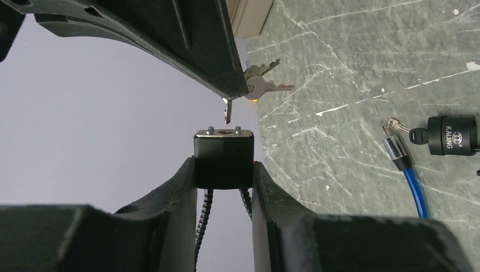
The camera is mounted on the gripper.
I'm trying to figure out if the small silver key at pixel (394,124) or the black lock at pixel (224,145) is closer to the camera. Which?

the black lock

Does a 2.5 inches opening suffice to grasp the black lock at pixel (224,145) across its width? (Y/N)

Y

